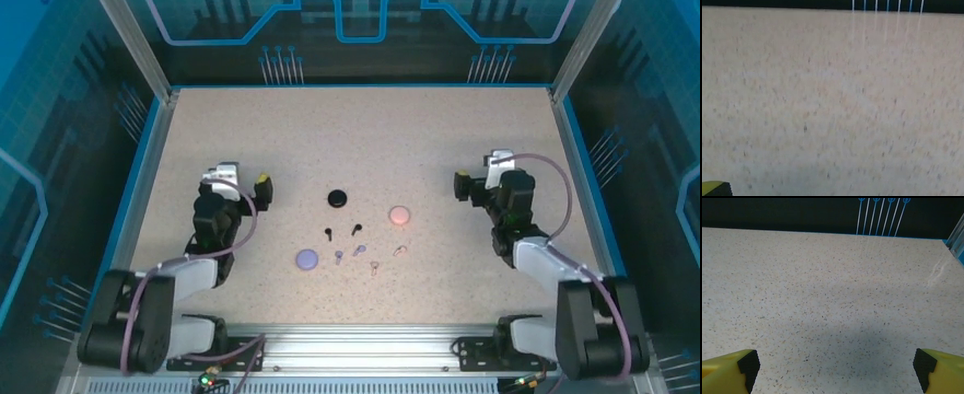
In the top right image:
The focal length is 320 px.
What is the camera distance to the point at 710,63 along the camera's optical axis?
1.272 feet

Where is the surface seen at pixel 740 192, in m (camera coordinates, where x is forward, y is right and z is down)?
(0.255, -0.069, 0.072)

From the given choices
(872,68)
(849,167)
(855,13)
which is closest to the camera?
(849,167)

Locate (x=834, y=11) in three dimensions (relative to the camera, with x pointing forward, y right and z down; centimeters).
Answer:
(48.4, 0.4, -13.4)

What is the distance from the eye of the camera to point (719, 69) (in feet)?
1.237

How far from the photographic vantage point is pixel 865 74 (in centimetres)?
36.0

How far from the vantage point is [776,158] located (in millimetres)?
277

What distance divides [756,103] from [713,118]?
4.1 cm

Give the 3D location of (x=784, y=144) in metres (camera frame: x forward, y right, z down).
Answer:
(0.287, -0.042, 0.041)

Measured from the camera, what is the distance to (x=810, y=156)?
275 mm

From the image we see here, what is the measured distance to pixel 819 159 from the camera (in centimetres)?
27.3

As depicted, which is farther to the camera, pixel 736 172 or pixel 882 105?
pixel 882 105

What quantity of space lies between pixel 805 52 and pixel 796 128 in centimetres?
13.0

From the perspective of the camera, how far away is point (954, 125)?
0.293 m

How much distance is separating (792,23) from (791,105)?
17.4 cm

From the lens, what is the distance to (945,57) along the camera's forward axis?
1.251ft

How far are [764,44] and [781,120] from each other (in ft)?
0.477

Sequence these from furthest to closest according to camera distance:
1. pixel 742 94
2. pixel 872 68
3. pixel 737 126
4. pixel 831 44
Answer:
pixel 831 44, pixel 872 68, pixel 742 94, pixel 737 126

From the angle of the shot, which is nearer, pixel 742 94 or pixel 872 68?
pixel 742 94

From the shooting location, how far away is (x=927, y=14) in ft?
1.550

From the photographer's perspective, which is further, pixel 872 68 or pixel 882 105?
pixel 872 68

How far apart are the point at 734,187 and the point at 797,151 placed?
0.055 metres

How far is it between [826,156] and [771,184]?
50 millimetres
